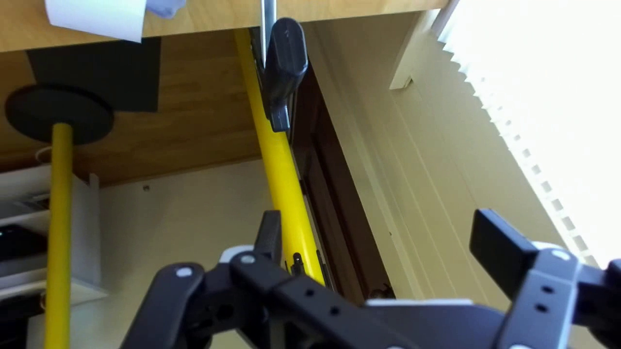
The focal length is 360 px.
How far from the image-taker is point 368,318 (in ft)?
0.262

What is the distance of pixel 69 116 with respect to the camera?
141.4 cm

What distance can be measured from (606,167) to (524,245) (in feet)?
1.006

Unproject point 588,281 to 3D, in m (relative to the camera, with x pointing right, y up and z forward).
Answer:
(0.086, -0.033, 0.111)

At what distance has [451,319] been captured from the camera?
90mm

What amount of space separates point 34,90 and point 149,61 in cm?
40.8

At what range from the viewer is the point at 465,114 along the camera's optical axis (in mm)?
516

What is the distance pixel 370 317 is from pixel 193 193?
2.068 meters

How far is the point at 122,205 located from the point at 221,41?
3.745ft

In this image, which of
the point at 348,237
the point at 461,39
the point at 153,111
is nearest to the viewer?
the point at 461,39

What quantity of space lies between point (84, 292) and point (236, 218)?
762 mm

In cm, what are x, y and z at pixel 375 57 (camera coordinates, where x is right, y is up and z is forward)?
(13.6, 26.3, 78.2)

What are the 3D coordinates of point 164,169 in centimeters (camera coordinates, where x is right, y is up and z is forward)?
(-83.3, 4.3, 199.9)

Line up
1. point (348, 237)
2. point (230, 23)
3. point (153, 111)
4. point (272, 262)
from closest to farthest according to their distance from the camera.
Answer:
1. point (272, 262)
2. point (230, 23)
3. point (348, 237)
4. point (153, 111)

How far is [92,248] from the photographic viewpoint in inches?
64.01

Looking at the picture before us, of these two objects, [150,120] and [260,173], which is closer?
[150,120]

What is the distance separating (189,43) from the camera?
1313 millimetres

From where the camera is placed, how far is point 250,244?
1911 mm

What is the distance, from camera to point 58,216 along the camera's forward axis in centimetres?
123.9

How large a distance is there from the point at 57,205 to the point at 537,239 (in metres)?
1.435

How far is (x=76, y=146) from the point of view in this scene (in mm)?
1639

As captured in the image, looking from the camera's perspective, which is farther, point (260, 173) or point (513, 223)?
point (260, 173)

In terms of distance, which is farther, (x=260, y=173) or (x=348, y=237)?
(x=260, y=173)
